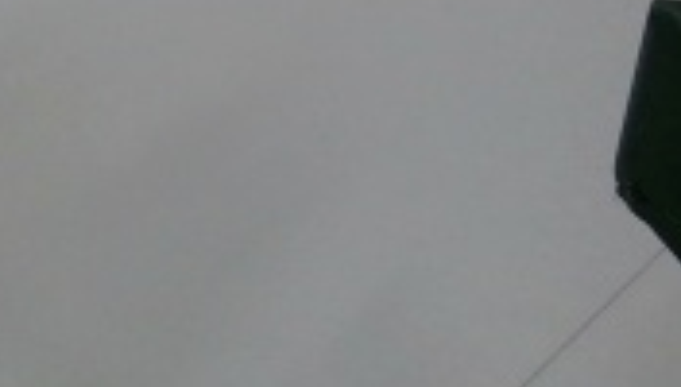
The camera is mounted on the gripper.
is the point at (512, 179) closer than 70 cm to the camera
yes
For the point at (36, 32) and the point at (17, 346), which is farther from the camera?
Checking the point at (36, 32) against the point at (17, 346), the farther from the camera turns out to be the point at (36, 32).
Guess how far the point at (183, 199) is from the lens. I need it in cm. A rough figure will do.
The point at (183, 199) lies at roughly 24 cm from the camera.
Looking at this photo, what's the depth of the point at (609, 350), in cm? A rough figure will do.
The depth of the point at (609, 350) is 25 cm.
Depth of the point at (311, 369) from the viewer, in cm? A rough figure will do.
From the viewpoint of this photo, the point at (311, 369) is 23 cm away.
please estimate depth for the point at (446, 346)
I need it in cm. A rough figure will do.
The camera's distance to the point at (446, 346) comes out to 24 cm.
